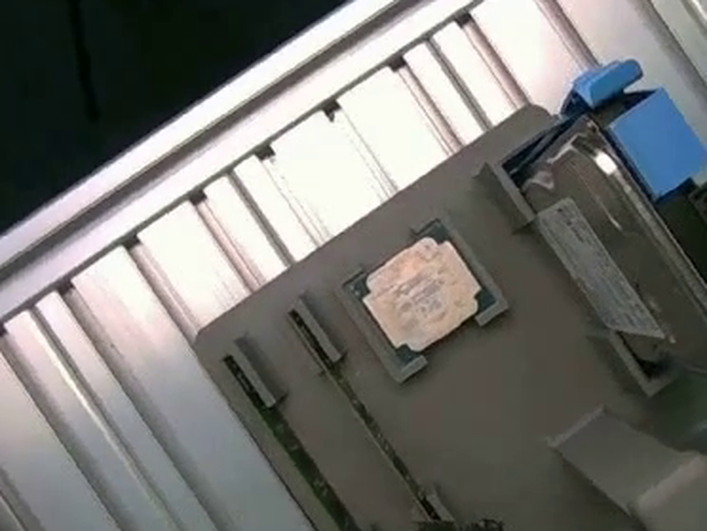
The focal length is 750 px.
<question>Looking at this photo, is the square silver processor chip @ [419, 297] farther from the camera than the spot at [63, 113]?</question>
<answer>no</answer>
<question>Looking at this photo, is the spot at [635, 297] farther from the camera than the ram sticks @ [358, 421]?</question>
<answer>no</answer>
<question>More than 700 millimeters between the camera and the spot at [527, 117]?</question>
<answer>no</answer>
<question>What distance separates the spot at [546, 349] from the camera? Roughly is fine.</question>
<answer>The spot at [546, 349] sits about 36 centimeters away.</answer>
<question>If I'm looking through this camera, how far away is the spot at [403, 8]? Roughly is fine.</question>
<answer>38 centimeters.</answer>
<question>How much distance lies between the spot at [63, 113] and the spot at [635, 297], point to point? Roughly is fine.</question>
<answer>Around 114 centimeters.</answer>
